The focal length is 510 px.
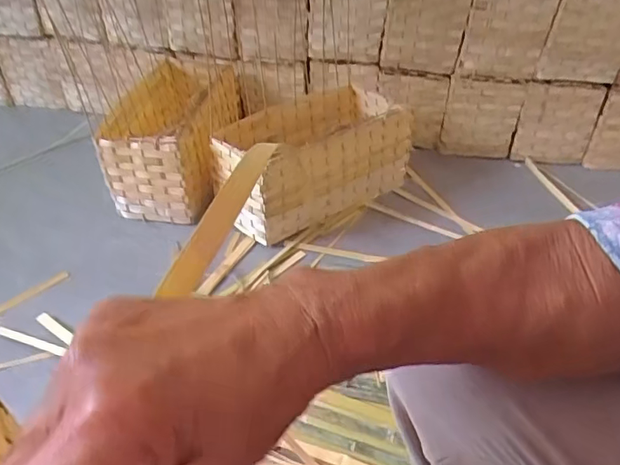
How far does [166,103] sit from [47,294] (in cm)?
72.4

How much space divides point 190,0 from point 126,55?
244 millimetres

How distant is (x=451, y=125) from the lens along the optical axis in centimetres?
126.7

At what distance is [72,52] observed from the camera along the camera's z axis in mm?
1500

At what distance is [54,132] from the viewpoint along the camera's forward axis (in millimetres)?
1418

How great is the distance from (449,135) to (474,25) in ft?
0.900

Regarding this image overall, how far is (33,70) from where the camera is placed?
161.7 centimetres

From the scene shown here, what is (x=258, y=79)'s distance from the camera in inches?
56.25

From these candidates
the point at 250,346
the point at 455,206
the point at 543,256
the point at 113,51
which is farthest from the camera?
the point at 113,51

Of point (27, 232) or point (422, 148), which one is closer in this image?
point (27, 232)

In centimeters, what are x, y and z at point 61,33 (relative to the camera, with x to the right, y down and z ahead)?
(-70.2, -56.2, 143.2)

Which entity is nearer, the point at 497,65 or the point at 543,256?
the point at 543,256

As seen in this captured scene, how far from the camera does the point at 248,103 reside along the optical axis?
1503mm

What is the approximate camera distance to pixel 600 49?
3.653 ft

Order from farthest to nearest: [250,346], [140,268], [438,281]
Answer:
[140,268]
[438,281]
[250,346]

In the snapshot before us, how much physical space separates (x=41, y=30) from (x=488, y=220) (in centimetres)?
144.1

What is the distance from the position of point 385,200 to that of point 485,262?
973 mm

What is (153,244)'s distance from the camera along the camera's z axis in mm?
1144

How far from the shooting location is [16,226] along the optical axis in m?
1.215

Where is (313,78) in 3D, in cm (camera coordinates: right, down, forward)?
(1.0, -42.0, 138.6)

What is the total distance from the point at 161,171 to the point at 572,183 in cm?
101.4

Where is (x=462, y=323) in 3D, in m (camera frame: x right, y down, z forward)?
(0.069, 0.041, 0.230)

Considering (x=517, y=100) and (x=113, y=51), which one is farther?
(x=113, y=51)
